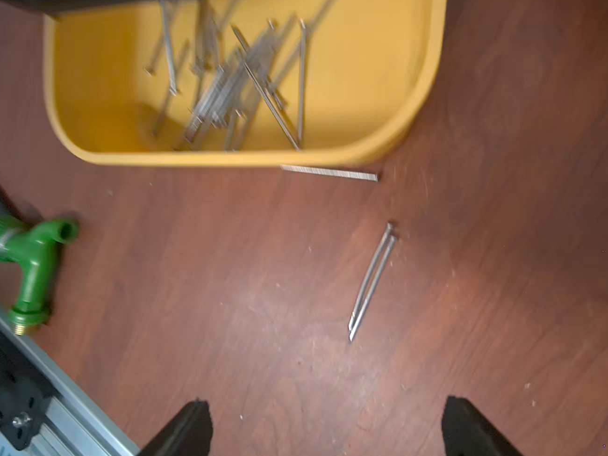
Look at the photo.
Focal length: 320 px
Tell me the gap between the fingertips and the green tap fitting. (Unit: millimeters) That's about 355 mm.
